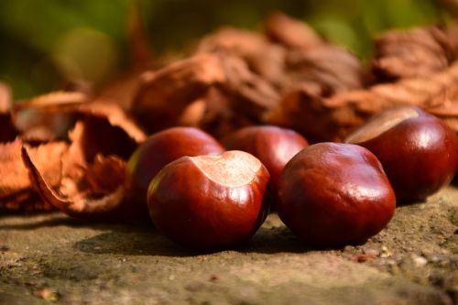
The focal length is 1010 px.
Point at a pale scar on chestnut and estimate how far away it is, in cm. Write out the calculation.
Pixel: (382, 124)
Opposite edges: (345, 142), (414, 108)
Apparent size = √((414 - 345)² + (142 - 108)²) = 77 px
Physical size ≈ 2.3 cm
Depth = focal length · physical size / apparent size = 1010 · 2.3 / 77 = 30.2 cm
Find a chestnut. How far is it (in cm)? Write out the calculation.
Pixel: (334, 194)
Opposite edges: (278, 190), (395, 199)
Apparent size = √((395 - 278)² + (199 - 190)²) = 117 px
Physical size ≈ 3.0 cm
Depth = focal length · physical size / apparent size = 1010 · 3.0 / 117 = 25.9 cm
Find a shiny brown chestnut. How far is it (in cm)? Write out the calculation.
Pixel: (209, 200)
Opposite edges: (149, 212), (266, 187)
Apparent size = √((266 - 149)² + (212 - 187)²) = 120 px
Physical size ≈ 3.1 cm
Depth = focal length · physical size / apparent size = 1010 · 3.1 / 120 = 26.1 cm
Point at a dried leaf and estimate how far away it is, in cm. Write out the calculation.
Pixel: (82, 189)
Opposite edges: (32, 182), (124, 193)
Apparent size = √((124 - 32)² + (193 - 182)²) = 93 px
Physical size ≈ 2.9 cm
Depth = focal length · physical size / apparent size = 1010 · 2.9 / 93 = 31.5 cm
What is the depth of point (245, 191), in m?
0.27
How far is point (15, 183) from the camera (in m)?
0.33
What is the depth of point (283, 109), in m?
0.35
